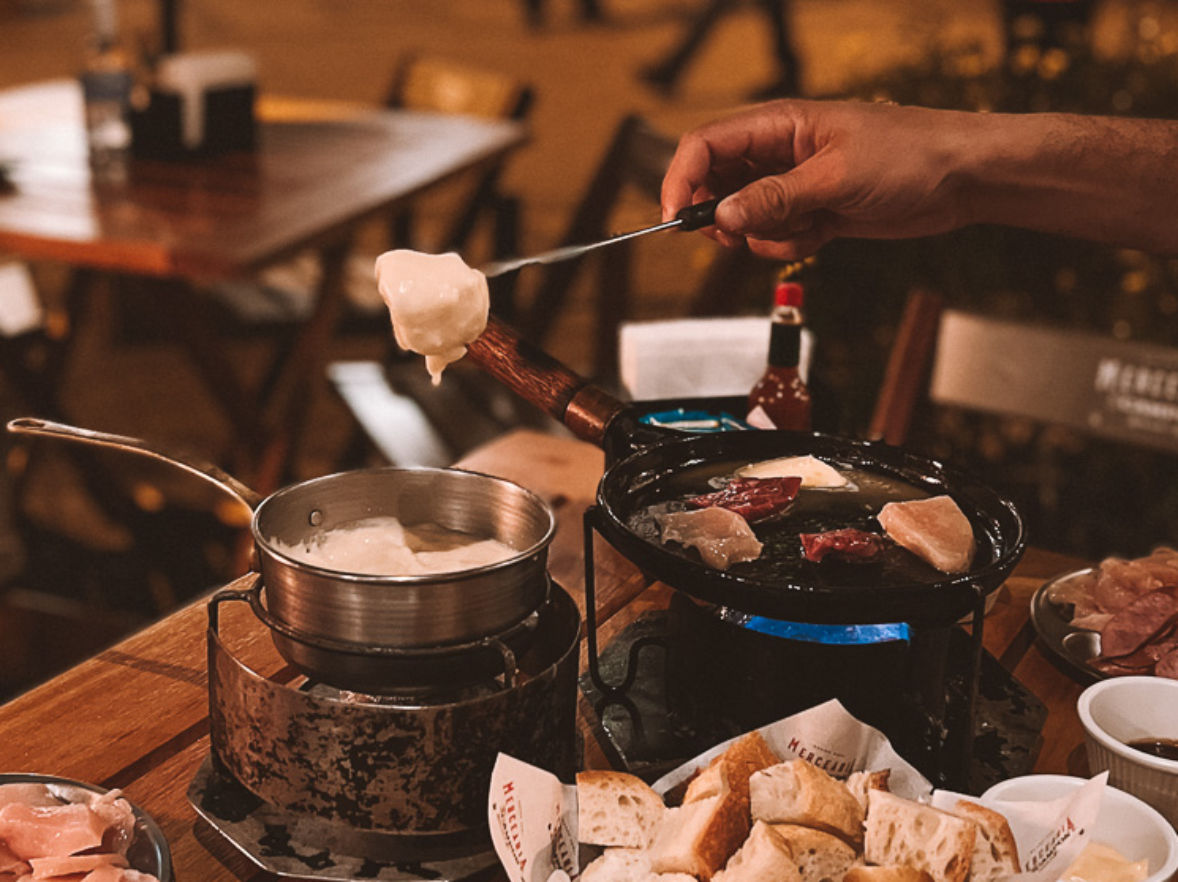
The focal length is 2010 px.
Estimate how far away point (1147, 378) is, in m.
1.45
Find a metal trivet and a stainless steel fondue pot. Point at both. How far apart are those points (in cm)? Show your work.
Metal trivet: pixel (704, 726), depth ≈ 96.2 cm
Stainless steel fondue pot: pixel (378, 595), depth ≈ 85.0 cm
Difference in the image plane ≈ 16.0 cm
Depth difference = 96.2 − 85.0 = 11.2 cm
Distance = √(difference in the image plane² + depth difference²) = √(16.0² + 11.2²) = 19.5 cm
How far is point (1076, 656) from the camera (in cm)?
107.5
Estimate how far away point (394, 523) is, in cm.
95.4
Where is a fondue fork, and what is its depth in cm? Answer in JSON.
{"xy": [577, 250], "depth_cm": 104.2}
